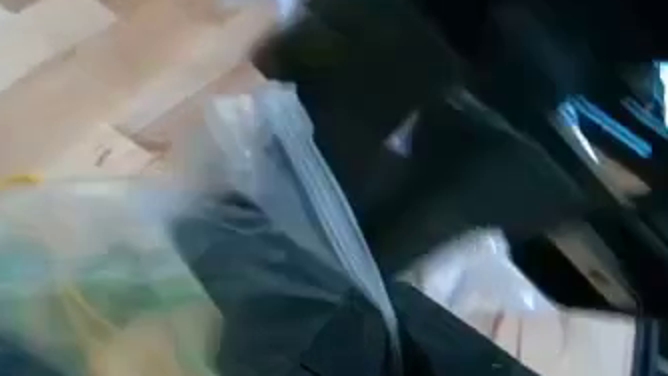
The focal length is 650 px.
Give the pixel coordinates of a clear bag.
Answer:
[263, 179]

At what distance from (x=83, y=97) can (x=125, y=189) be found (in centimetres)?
6.6

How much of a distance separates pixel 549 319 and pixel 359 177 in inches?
12.95

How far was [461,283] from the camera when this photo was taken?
41.0cm

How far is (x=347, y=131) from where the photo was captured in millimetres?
139

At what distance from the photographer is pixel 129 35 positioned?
41.3 cm

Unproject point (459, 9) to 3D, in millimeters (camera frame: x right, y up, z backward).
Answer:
(24, 35, -129)

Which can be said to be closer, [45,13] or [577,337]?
[45,13]

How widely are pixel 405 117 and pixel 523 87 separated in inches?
0.99

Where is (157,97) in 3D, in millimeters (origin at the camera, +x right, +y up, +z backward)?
(-108, 55, -391)

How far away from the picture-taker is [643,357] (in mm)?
446

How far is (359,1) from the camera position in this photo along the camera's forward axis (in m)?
0.12

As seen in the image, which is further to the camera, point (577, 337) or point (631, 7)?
point (577, 337)

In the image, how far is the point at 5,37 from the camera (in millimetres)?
367

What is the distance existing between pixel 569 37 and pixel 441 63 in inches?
1.24

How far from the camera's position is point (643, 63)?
0.13 m

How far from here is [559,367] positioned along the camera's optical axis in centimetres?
40.6
